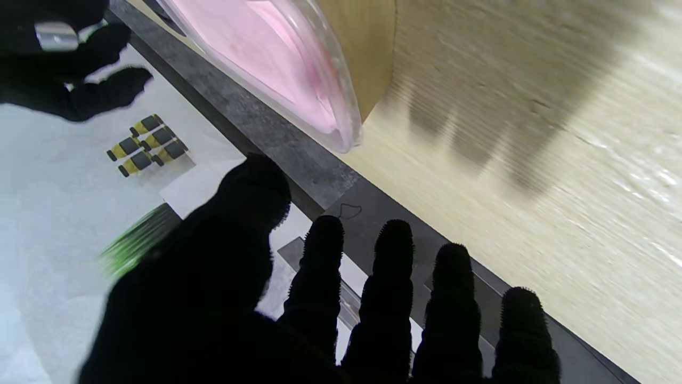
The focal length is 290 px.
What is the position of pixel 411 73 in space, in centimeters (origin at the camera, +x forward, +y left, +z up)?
(17.1, -3.7, 7.1)

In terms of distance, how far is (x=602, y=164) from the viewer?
13.0 cm

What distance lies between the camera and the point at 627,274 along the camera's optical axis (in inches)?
7.13

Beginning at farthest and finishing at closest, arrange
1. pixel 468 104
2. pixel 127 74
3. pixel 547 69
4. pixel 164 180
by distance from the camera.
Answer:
pixel 164 180
pixel 127 74
pixel 468 104
pixel 547 69

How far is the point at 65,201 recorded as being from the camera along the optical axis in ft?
1.525

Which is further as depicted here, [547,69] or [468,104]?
[468,104]

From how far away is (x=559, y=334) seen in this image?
1.144ft

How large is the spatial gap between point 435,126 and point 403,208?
0.231 meters

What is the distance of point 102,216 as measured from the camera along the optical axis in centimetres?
44.9

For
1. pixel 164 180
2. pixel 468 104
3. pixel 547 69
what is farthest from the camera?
pixel 164 180

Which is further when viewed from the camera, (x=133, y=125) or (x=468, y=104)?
(x=133, y=125)

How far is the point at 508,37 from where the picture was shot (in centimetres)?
11.4

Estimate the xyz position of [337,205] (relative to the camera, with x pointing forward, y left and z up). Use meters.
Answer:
(0.422, 0.015, -0.015)

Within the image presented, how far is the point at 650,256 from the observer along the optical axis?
15.4 centimetres

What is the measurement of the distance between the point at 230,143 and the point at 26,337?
1.258ft

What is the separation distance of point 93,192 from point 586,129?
2.032ft

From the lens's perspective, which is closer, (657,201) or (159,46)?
(657,201)

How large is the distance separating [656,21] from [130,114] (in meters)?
0.649

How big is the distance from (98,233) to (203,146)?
20.2cm

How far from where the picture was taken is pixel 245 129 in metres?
0.487

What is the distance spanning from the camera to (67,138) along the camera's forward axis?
1.682 ft

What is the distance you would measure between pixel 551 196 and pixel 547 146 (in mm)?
43

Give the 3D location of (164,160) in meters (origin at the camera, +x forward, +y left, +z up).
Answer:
(0.471, 0.298, 0.056)
